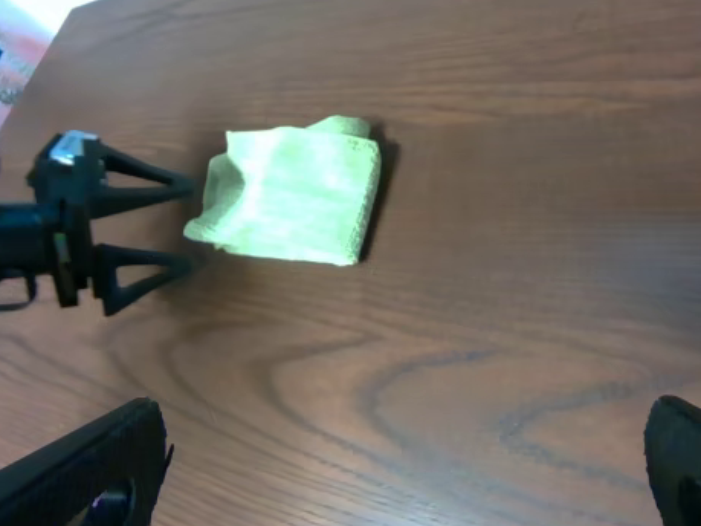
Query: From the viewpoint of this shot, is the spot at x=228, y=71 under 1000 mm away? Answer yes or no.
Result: yes
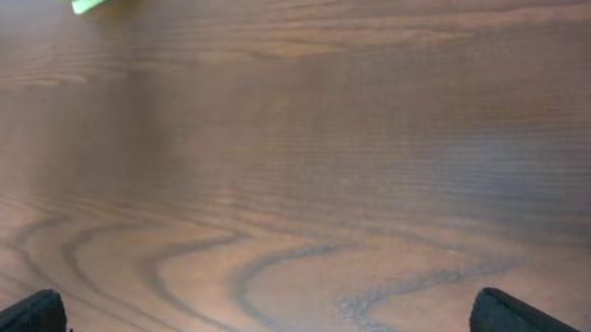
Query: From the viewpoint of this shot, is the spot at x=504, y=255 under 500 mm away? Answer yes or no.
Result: yes
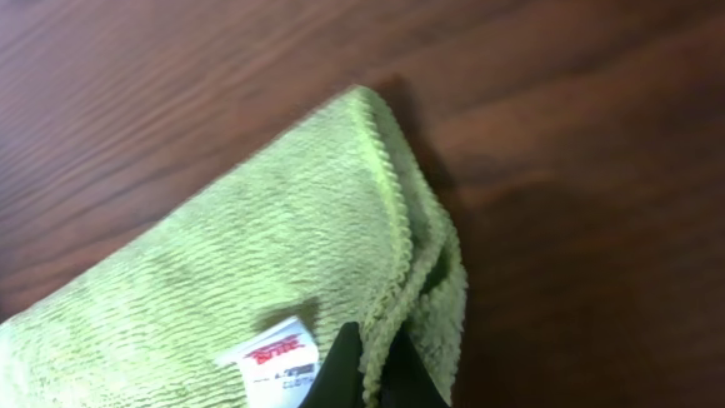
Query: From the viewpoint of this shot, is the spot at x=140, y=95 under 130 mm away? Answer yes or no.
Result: no
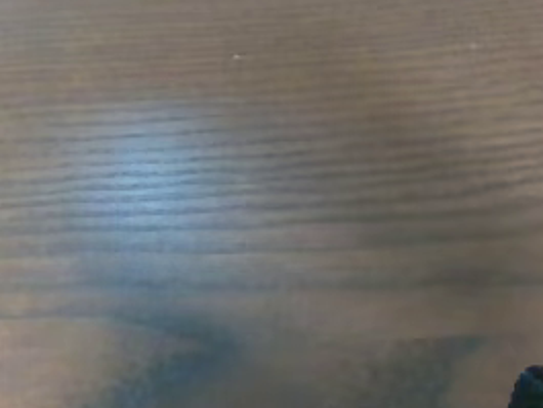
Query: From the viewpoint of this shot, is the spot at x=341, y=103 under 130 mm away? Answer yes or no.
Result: no
